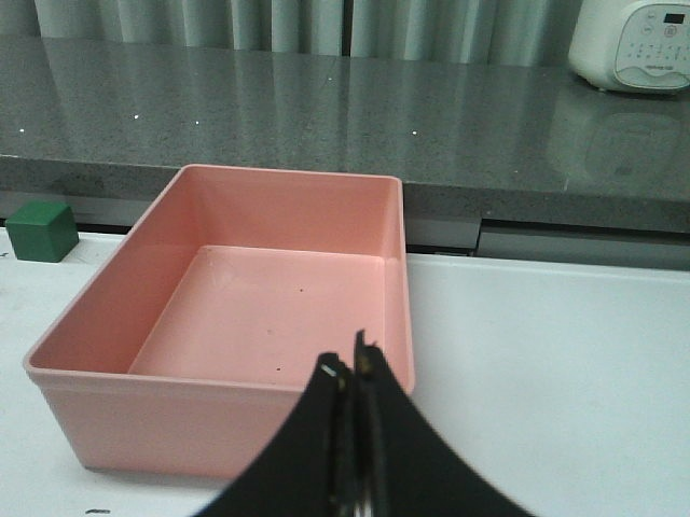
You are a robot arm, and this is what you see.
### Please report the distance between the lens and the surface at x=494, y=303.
560 mm

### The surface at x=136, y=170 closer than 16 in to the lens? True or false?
False

